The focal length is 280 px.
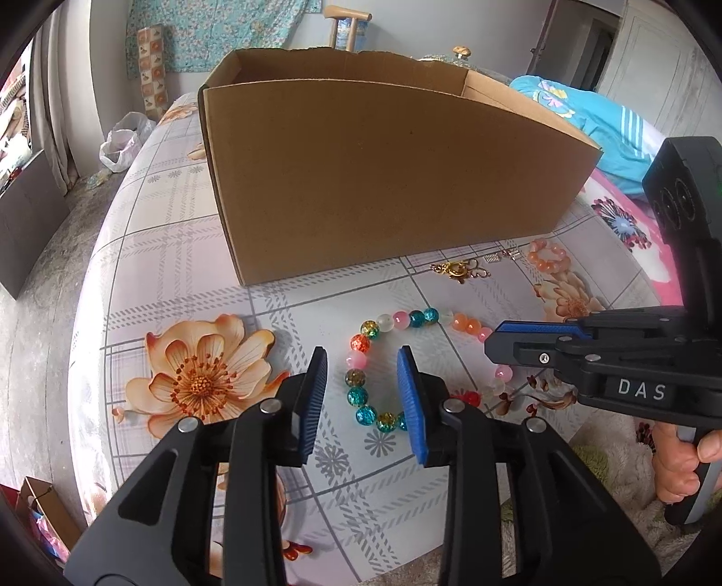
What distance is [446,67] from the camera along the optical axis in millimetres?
266

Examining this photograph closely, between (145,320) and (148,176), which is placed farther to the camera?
(148,176)

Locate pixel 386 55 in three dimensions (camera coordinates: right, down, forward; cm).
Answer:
(2.8, -27.2, 23.9)

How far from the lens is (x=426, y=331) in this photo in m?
0.157

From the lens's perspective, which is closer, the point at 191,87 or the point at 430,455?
the point at 430,455

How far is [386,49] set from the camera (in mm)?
1568

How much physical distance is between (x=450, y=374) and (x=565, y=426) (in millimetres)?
94

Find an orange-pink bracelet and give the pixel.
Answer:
(548, 259)

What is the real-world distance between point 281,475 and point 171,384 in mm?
71

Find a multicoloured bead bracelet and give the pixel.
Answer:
(397,319)

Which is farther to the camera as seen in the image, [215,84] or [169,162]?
[169,162]

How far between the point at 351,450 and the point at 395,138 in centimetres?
14.2

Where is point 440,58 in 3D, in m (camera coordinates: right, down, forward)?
(0.261, -0.767, 0.666)

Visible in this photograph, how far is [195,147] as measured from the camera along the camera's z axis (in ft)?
0.832

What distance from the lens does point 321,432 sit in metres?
0.115

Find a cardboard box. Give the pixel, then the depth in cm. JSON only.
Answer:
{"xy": [384, 180], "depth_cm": 12.7}

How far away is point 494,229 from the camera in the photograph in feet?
0.671

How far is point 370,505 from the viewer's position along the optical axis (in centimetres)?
9.6

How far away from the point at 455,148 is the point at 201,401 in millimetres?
178

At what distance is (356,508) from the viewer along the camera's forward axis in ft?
0.310
